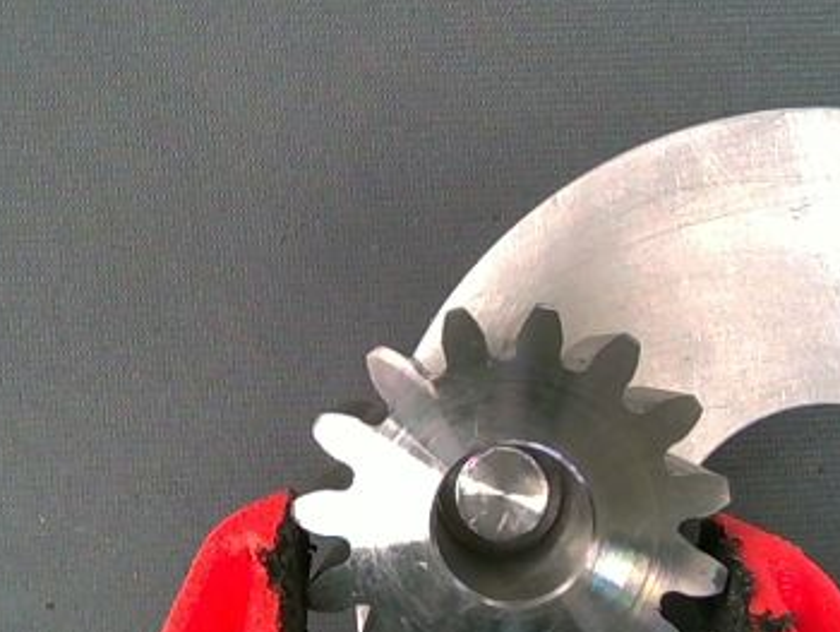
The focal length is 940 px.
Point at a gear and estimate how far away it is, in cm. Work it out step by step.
Pixel: (548, 440)
Edges: (301, 525), (680, 525)
Size in the image = 680 − 301 = 379 px
Physical size ≈ 3.5 cm
Depth = focal length × physical size / size in the image = 940 × 3.5 / 379 = 8.7 cm
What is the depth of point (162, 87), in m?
0.14
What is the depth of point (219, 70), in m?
0.14
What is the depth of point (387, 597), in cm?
8.5
